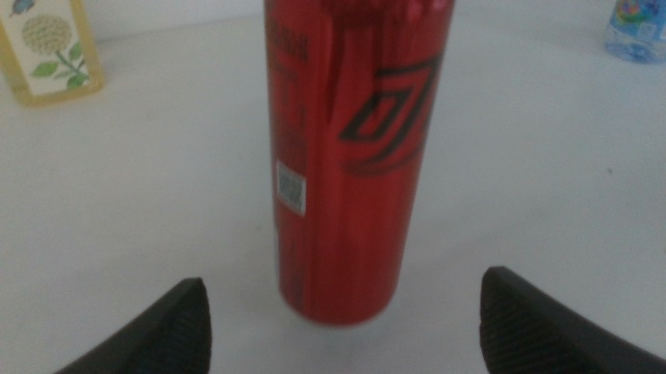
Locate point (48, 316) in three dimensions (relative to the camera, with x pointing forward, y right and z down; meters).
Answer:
(0.208, -0.126, 0.057)

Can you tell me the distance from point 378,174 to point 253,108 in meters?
0.238

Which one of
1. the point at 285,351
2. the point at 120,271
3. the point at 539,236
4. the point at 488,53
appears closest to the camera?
the point at 285,351

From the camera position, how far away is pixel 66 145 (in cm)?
31.8

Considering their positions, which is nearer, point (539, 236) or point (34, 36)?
point (539, 236)

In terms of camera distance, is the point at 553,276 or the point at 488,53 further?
the point at 488,53

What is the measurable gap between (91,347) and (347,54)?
163 millimetres

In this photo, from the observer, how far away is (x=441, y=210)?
275 millimetres

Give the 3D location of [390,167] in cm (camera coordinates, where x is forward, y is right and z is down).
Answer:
(15.4, 1.9, -0.6)

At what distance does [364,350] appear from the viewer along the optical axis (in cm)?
20.1

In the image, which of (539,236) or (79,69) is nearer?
(539,236)

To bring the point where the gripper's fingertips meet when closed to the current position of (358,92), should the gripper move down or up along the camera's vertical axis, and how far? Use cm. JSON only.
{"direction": "up", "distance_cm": 5.7}

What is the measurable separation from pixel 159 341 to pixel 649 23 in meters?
0.472

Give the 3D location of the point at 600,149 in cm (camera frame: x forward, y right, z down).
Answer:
(33.5, 18.9, -2.7)

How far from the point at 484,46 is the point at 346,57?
42.1 centimetres

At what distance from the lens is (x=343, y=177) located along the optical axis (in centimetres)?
15.0

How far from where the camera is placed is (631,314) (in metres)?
0.218

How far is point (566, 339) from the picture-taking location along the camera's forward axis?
0.082 meters

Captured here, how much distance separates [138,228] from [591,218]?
254mm

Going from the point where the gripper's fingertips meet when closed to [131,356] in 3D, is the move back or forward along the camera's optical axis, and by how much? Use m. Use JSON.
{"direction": "back", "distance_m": 0.039}

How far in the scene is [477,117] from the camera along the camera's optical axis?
36.8 centimetres

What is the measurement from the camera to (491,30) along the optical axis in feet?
1.767

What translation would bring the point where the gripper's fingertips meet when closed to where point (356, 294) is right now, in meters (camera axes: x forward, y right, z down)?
(0.068, 0.005, 0.012)

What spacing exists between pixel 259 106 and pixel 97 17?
0.168 m

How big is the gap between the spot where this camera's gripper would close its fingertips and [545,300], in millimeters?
46

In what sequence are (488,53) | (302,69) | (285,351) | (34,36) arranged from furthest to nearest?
(488,53), (34,36), (285,351), (302,69)

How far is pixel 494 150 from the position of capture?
1.085 ft
